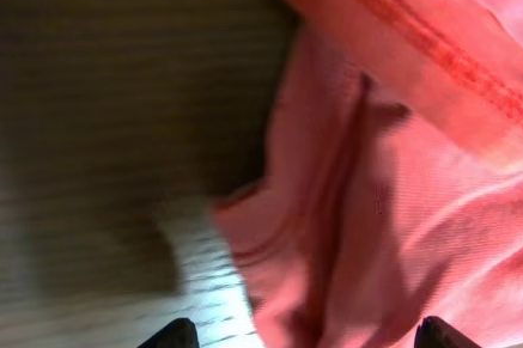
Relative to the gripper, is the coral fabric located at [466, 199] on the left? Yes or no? no
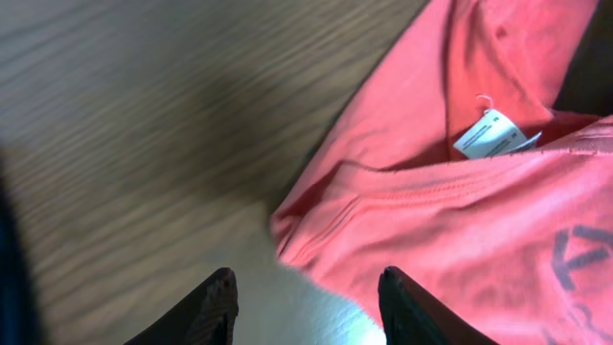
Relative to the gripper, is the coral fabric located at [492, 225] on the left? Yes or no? no
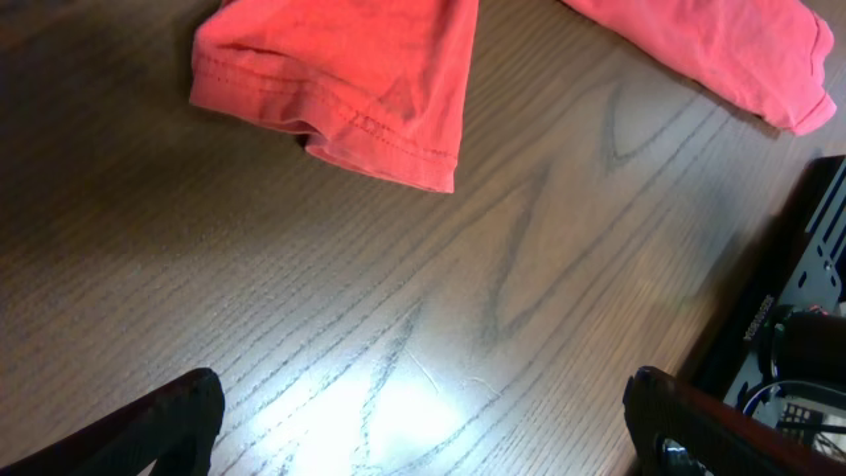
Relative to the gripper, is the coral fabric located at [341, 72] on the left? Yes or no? yes
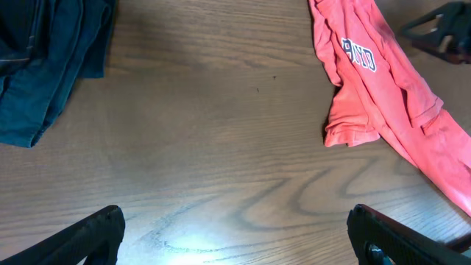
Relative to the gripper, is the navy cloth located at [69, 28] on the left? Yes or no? yes
